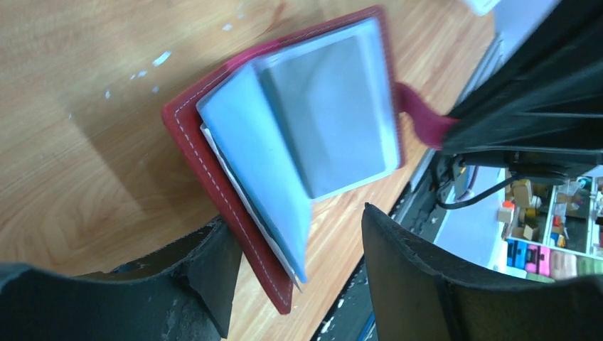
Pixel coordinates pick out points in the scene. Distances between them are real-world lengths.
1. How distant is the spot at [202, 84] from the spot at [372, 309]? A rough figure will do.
approx. 271 mm
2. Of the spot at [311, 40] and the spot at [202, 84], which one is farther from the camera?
the spot at [311, 40]
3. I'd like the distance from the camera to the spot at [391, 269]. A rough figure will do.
approx. 95 mm
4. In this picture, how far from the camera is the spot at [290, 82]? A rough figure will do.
approx. 157 mm
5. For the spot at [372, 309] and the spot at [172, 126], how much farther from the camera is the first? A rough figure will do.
approx. 204 mm
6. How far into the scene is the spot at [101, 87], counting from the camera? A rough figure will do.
approx. 113 mm
